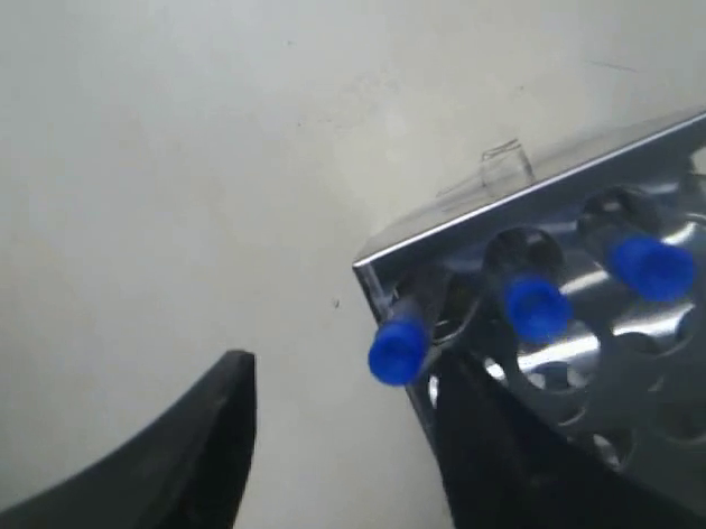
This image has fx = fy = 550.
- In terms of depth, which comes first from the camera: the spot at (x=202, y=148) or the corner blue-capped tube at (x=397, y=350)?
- The corner blue-capped tube at (x=397, y=350) is closer to the camera.
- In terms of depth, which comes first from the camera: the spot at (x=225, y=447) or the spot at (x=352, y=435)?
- The spot at (x=225, y=447) is closer to the camera.
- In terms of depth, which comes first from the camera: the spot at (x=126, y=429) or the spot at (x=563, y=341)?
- The spot at (x=563, y=341) is closer to the camera.
